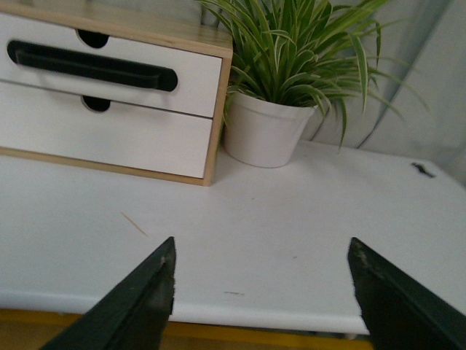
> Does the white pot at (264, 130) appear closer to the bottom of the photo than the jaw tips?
No.
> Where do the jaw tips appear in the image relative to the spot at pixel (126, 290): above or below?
Above.
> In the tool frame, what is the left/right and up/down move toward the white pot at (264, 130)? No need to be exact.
Right: 4 centimeters; down: 11 centimeters.
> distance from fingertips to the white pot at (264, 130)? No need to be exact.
41 centimeters.
